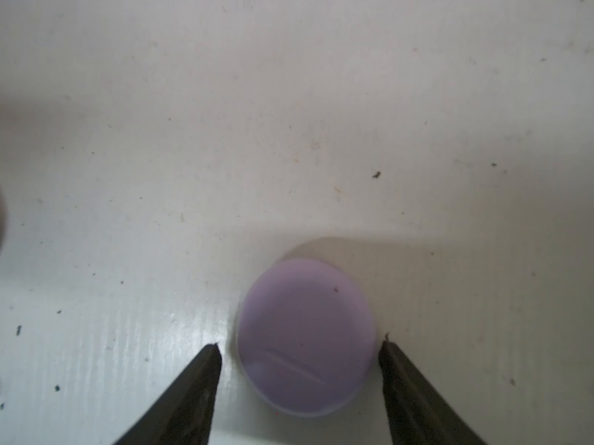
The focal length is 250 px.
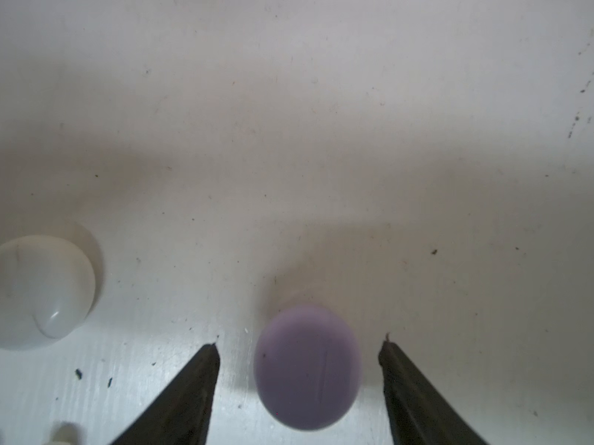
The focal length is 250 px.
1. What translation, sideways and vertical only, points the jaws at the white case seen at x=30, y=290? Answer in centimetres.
You'd go 11.6 centimetres left and 1.1 centimetres up.
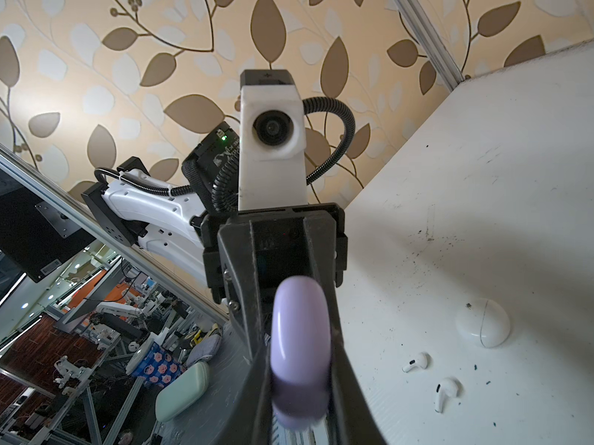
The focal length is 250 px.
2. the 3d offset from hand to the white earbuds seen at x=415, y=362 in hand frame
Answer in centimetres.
Move the gripper 14.2 centimetres right, 19.5 centimetres down and 13.1 centimetres forward.
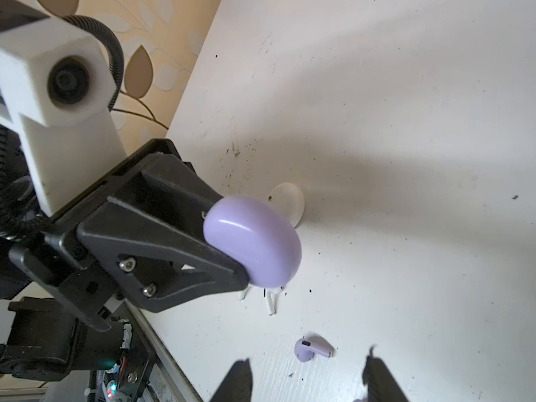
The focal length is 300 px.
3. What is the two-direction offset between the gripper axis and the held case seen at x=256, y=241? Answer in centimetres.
Correction is 2.0 centimetres left and 1.6 centimetres up.
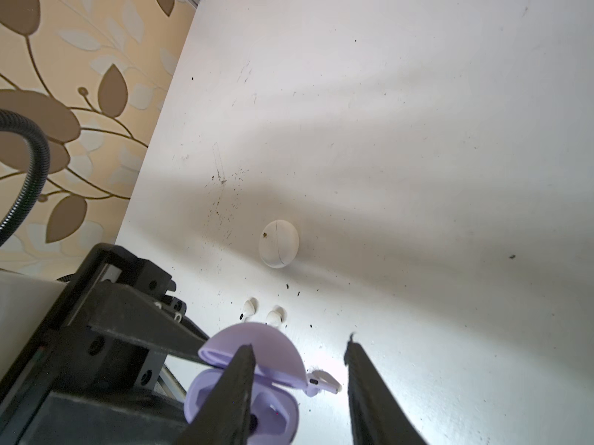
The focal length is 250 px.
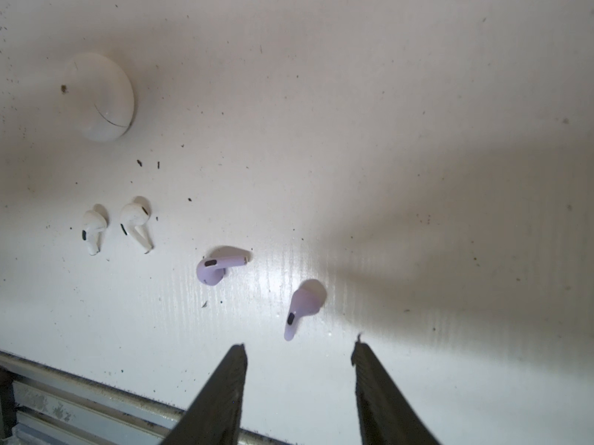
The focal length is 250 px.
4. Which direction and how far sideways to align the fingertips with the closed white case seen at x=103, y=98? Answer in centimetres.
Looks like 11.5 centimetres left.
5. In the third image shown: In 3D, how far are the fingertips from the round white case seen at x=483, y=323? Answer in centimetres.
25.9 centimetres in a straight line.
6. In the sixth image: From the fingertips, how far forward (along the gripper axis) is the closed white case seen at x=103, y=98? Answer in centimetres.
Roughly 10.2 centimetres.
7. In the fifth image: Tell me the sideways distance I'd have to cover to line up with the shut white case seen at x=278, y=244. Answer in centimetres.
It's 1.9 centimetres left.
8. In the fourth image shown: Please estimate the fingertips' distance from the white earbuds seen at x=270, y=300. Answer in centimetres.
Close to 20.0 centimetres.
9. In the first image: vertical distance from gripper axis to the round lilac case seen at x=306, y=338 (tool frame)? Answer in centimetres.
You need 1.1 centimetres up.
